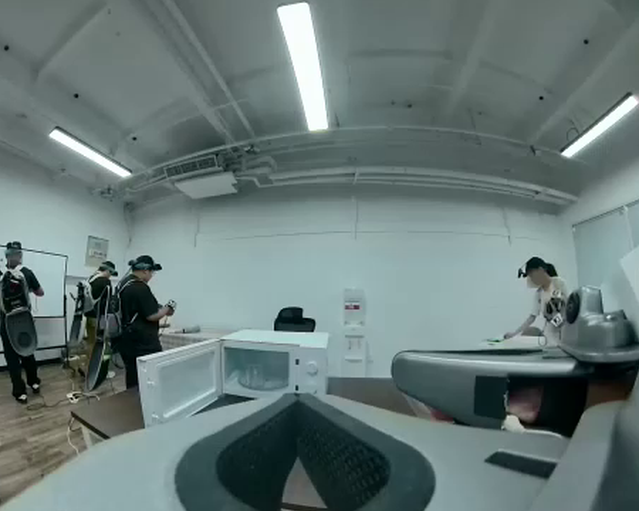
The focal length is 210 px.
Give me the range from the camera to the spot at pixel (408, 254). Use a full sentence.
The distance between the lens and the spot at pixel (408, 254) is 116.1 inches.

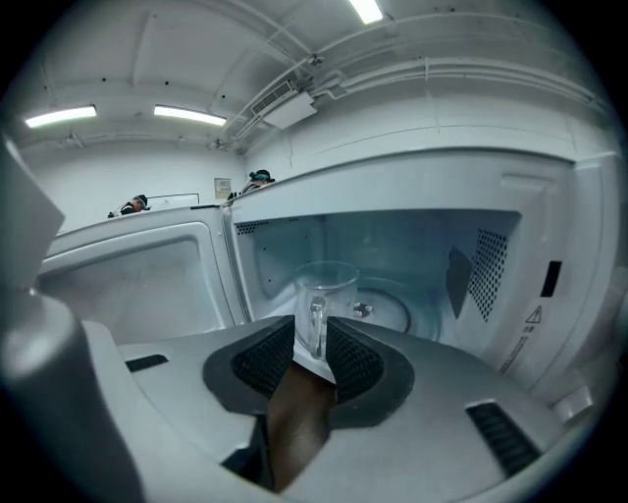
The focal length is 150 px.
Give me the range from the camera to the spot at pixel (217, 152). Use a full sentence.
The distance between the lens and the spot at pixel (217, 152) is 122.0 inches.

